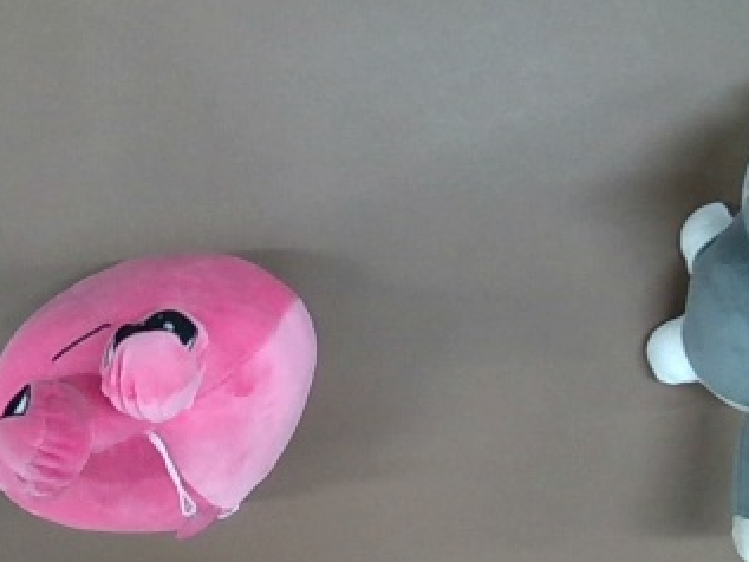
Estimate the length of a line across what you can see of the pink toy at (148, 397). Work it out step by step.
Physical span ≈ 14.4 cm
Endpoints: (137, 531), (160, 258)
Span in pixels = sqrt((160 - 137)^2 + (531 - 258)^2) = 274 px
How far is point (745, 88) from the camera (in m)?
0.530
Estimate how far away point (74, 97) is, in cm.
54.0
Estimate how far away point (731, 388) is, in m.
0.504
